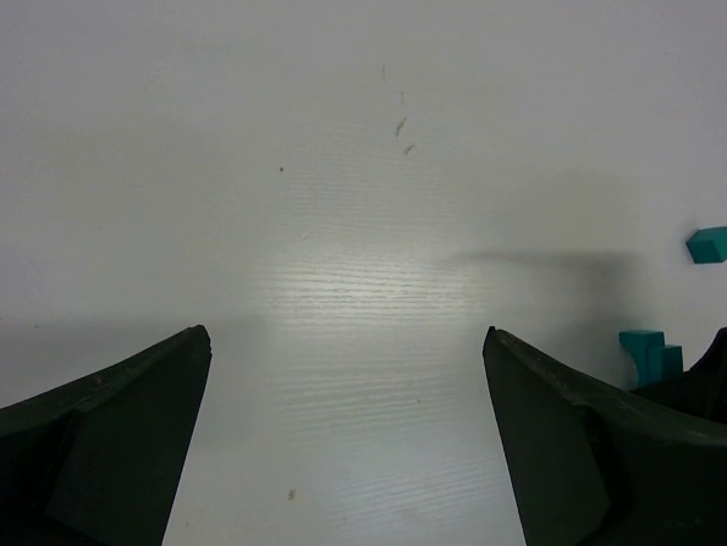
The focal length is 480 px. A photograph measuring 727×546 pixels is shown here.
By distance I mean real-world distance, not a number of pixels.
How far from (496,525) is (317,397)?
0.18 m

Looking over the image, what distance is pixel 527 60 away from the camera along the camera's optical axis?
390mm

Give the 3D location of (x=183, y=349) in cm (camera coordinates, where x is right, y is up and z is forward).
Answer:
(-4.8, -2.1, 12.9)

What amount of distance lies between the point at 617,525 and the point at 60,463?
0.09 metres

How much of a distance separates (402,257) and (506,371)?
8.52 inches

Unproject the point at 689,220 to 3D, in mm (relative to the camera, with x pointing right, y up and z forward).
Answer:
(311, 50, 452)

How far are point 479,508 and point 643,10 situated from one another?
1.517ft

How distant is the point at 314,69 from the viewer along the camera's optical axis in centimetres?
32.4

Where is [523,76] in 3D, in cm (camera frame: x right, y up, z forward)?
(13.0, 15.9, 38.8)

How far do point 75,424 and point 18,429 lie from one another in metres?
0.01

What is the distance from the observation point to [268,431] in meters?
0.30

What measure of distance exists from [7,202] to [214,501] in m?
0.21

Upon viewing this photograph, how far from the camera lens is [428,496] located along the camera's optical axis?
33.9 cm

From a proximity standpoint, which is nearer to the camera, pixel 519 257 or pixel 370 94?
pixel 370 94

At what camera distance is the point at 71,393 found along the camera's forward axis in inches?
3.60

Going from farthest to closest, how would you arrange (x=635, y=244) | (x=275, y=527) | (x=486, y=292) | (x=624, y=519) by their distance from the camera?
1. (x=635, y=244)
2. (x=486, y=292)
3. (x=275, y=527)
4. (x=624, y=519)

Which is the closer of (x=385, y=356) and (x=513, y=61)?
(x=385, y=356)

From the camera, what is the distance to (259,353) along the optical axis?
302 millimetres

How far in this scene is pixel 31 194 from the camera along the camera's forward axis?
10.32 inches

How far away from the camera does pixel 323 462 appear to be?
313mm

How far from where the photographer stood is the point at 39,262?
10.31 inches

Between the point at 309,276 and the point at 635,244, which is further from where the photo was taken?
the point at 635,244

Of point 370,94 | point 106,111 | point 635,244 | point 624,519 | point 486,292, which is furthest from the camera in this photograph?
point 635,244
